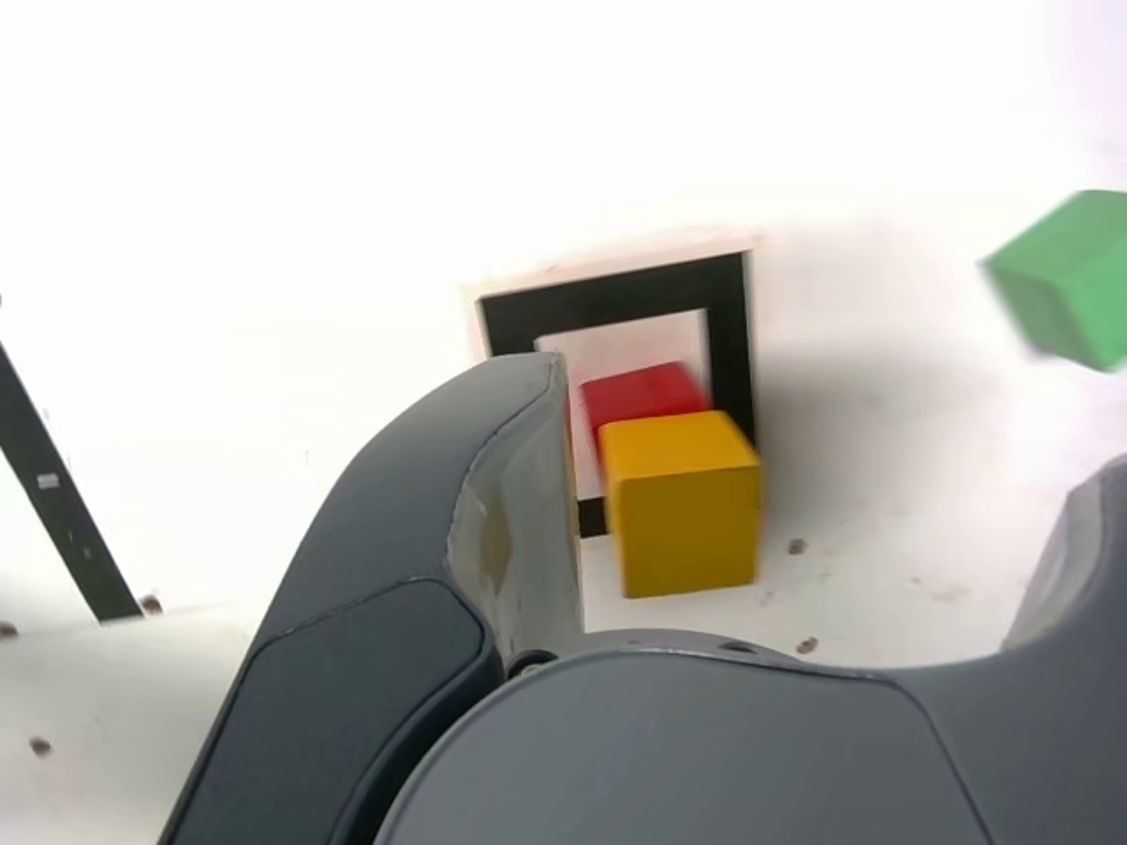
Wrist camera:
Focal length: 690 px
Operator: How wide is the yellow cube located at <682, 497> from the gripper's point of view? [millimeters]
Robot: 44 millimeters
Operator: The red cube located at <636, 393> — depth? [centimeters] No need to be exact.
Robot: 24 centimeters
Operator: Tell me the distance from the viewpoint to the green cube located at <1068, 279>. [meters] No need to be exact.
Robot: 0.21 meters
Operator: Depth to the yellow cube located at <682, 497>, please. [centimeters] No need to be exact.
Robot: 20 centimeters
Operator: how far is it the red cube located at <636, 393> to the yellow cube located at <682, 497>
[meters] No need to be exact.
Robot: 0.06 meters
